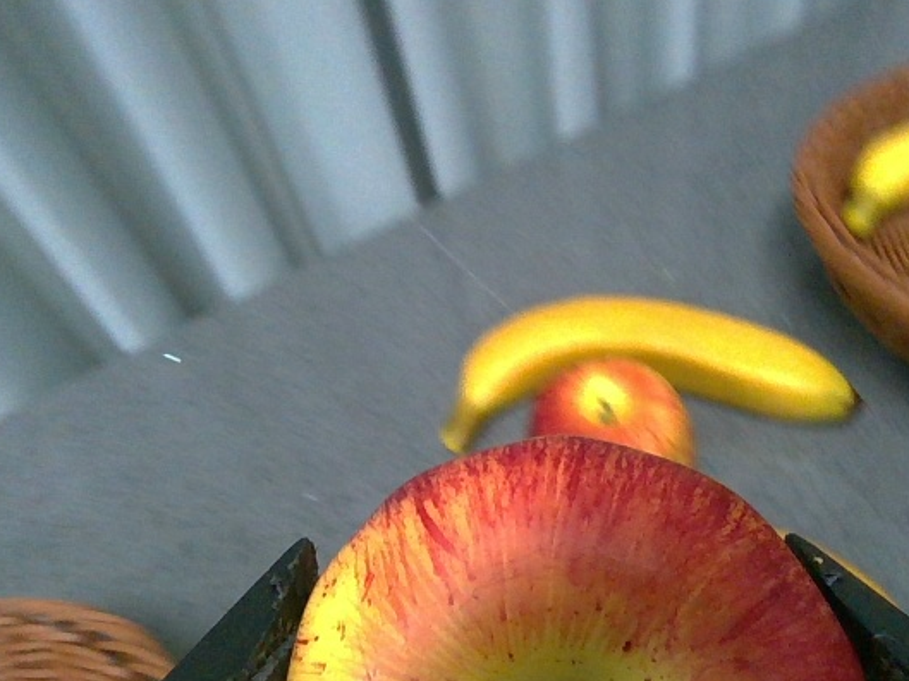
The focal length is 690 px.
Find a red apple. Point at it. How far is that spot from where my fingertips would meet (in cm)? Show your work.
Where the fingertips would meet: at (534, 548), depth ≈ 10.2 cm
Red apple: at (579, 583), depth ≈ 7.1 cm
Ahead = object depth - fingertip depth = 7.1 - 10.2 = -3.1 cm
Right of the fingertips ≈ 0.2 cm
Down from the fingertips ≈ -0.3 cm
Distance = sqrt(ahead^2 + right^2 + down^2) = sqrt((-3.1)^2 + 0.2^2 + (-0.3)^2) = 3.1 cm
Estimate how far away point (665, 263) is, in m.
0.43
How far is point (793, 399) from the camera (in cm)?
30.9
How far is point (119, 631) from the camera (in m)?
0.24
